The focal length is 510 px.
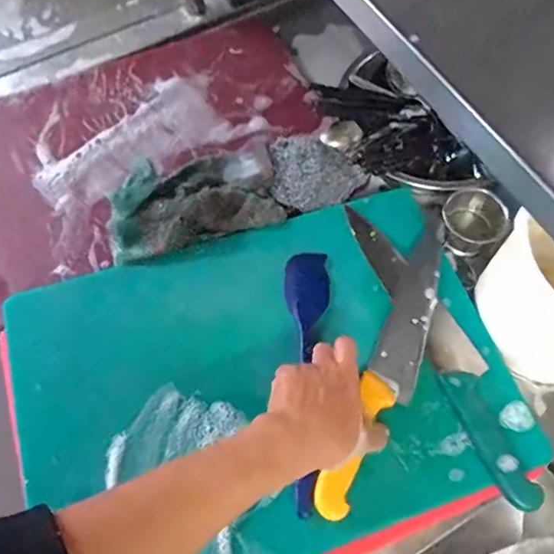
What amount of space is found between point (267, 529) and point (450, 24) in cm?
48.8

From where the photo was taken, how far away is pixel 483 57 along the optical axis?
17.86 inches

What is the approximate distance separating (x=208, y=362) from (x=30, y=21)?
70.7cm

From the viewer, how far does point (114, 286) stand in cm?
57.8

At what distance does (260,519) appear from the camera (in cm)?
47.1

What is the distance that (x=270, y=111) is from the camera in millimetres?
721

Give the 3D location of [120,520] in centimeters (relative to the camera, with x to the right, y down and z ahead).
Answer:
(-10.1, 15.8, 33.1)

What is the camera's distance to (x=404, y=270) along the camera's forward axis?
0.588 m

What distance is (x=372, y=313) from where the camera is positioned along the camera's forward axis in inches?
22.30

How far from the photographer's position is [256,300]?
0.565 meters

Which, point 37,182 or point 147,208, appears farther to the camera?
point 37,182

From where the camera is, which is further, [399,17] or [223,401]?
[223,401]

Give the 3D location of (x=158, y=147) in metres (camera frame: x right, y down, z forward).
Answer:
(-0.162, -0.177, 0.696)

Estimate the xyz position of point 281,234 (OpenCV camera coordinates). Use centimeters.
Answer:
(0.6, -5.0, 60.8)

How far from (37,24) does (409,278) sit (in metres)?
0.747

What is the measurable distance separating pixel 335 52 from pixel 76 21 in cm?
42.2

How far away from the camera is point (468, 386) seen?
52.8 centimetres

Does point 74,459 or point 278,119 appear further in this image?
point 278,119

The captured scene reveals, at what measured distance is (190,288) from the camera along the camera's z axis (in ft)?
1.892

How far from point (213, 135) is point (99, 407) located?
391 mm

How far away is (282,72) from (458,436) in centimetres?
55.8

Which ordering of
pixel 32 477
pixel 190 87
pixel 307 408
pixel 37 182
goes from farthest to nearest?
pixel 190 87 > pixel 37 182 > pixel 32 477 > pixel 307 408

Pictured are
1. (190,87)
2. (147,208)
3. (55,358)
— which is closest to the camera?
(55,358)
